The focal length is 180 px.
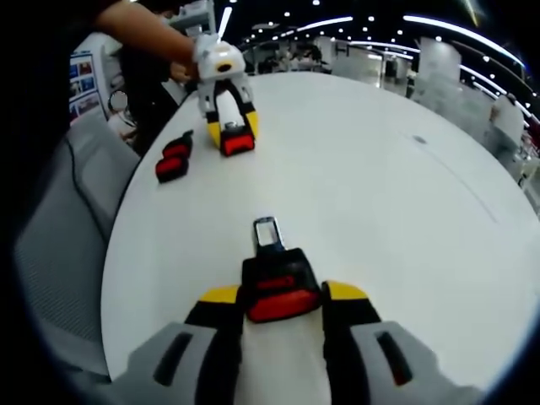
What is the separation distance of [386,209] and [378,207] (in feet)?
0.035

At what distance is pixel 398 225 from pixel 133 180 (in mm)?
428

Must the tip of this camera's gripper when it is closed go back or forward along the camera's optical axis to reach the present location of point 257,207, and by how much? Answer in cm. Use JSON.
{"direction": "forward", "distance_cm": 6.0}

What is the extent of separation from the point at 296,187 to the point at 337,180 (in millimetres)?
52

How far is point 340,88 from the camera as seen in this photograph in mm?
660

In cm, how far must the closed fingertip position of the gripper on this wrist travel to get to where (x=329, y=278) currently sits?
3.8

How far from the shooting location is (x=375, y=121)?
34.7cm

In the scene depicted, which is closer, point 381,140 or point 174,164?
point 174,164

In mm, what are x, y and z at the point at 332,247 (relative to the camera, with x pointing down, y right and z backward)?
(35, 48, -146)

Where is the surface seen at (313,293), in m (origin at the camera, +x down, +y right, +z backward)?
(0.054, 0.023, -0.100)

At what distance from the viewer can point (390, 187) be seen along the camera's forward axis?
190mm

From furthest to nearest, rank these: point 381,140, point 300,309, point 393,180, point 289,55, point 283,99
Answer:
point 289,55 > point 283,99 > point 381,140 > point 393,180 > point 300,309

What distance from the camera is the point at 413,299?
0.326ft

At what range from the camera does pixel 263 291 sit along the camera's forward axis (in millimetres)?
103

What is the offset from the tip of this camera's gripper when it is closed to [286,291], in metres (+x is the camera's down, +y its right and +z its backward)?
(-0.009, 0.002, 0.024)

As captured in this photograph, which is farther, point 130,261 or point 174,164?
point 174,164

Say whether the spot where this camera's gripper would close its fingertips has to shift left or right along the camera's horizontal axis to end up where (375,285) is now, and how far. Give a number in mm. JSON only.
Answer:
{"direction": "right", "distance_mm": 75}

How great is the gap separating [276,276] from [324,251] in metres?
0.053

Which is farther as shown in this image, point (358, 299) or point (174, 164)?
point (174, 164)

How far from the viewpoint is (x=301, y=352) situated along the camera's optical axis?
90 mm

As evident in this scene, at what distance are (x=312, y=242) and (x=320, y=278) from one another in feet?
0.113

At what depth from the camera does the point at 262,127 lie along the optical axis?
0.332m

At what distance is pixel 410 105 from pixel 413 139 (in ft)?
1.769

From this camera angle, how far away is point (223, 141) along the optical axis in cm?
24.5

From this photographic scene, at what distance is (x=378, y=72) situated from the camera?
3538 mm

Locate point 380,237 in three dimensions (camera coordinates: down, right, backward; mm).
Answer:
(29, 98, -146)

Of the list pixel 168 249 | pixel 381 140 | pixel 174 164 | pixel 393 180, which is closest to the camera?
pixel 168 249
